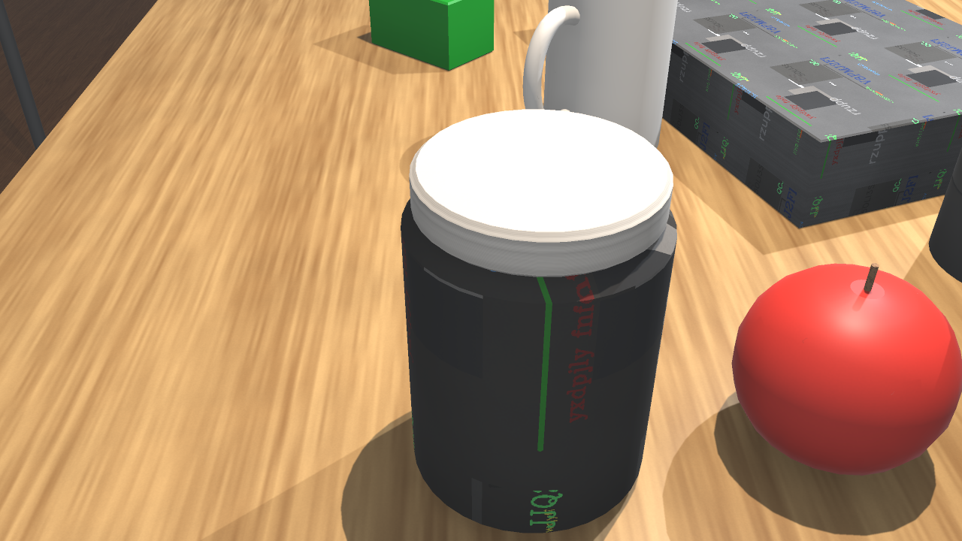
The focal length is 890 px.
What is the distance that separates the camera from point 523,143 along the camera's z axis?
10.97 inches

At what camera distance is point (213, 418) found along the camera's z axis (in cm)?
35.5

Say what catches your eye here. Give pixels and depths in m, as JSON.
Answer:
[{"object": "mug", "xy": [603, 61], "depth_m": 0.487}]

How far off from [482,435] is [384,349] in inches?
4.68

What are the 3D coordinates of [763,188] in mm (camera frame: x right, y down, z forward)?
(156, -45, 490)

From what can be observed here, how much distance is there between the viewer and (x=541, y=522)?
29.9 cm

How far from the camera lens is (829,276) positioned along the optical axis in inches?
12.40

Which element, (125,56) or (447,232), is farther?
(125,56)

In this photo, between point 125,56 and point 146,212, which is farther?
point 125,56

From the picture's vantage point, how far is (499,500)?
0.29 metres

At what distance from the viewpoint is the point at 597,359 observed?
0.26 metres

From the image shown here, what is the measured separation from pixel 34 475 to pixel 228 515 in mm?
79

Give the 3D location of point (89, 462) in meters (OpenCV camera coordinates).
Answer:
(-0.148, 0.073, 0.336)

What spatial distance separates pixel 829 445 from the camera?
11.80 inches

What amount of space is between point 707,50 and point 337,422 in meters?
0.33

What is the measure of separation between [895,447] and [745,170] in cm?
23.6

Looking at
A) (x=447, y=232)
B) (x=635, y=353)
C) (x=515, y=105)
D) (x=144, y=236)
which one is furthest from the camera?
(x=515, y=105)

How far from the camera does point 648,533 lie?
0.31m
